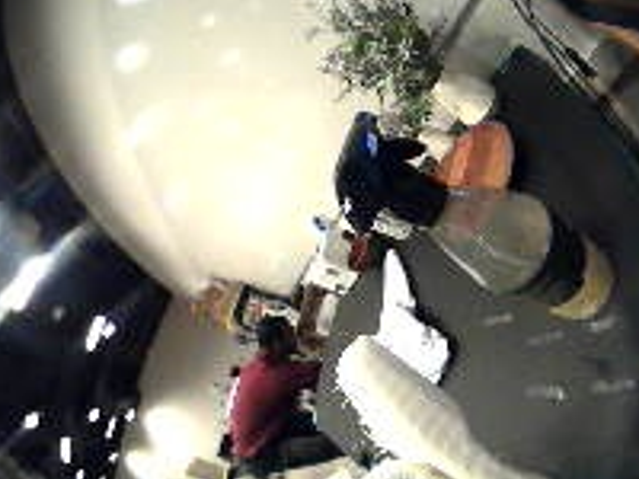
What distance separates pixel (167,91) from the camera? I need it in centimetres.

It's roughly 90.6 centimetres from the lens.

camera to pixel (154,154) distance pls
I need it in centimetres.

131.0 centimetres, roughly.

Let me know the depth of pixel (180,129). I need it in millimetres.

Roughly 1086 millimetres.

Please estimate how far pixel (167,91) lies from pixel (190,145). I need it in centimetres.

About 31.7 centimetres, straight-line.

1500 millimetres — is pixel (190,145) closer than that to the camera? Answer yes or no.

yes

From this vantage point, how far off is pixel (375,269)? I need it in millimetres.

Around 844 millimetres.

